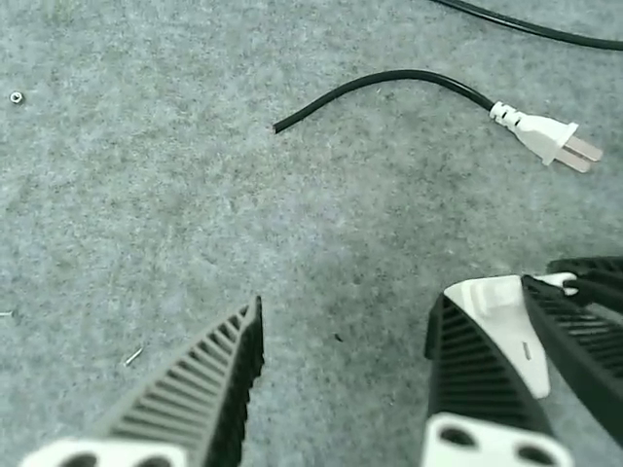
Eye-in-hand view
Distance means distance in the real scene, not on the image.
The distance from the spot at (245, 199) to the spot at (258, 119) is thirty-seven millimetres.
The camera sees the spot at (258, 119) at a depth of one hundred ninety-three millimetres.
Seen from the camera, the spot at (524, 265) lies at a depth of one hundred eighty millimetres.
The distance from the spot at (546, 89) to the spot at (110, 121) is one hundred ninety-two millimetres.
